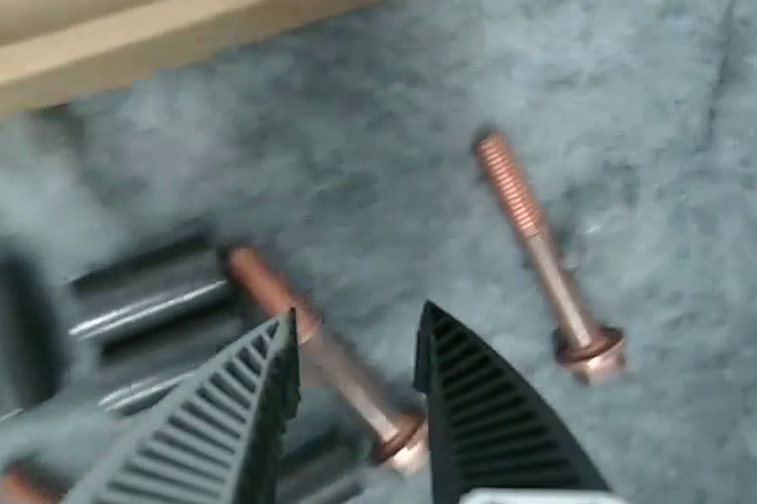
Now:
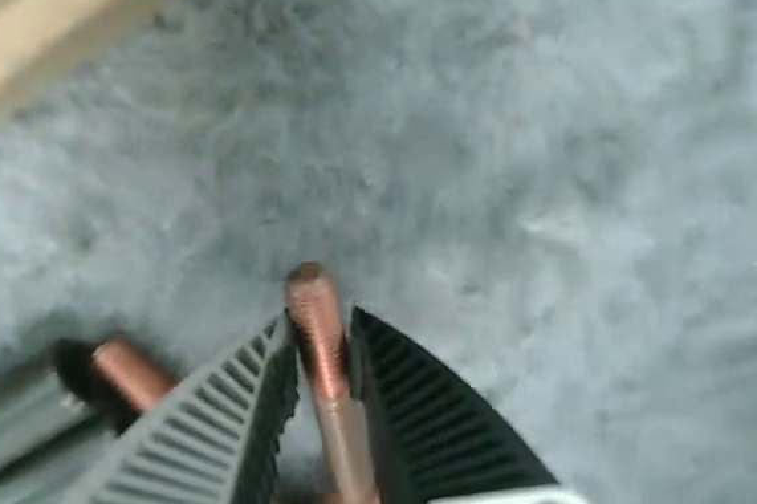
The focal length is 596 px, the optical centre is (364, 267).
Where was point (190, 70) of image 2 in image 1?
[364, 44]
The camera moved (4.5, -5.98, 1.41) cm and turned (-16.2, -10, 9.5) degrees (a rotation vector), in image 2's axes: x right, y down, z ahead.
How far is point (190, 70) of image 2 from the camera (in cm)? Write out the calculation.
In image 1: (364, 44)
Lens distortion: small
With the camera's turn undone = (364, 44) rotated by (16.2, 10, -9.5) degrees = (419, -187)
Disparity in y = -187 − 70 = -257 px
Pixels from centre = -187 − 267 = -454 px
Depth = (focal length × move down − pixels from centre × move ahead) / disparity = (596 × (-5.98) − (-454) × 1.41) / (-257) = (-3564.08 − (-640.14)) / (-257) = -2923.94 / (-257) = 11.4 cm
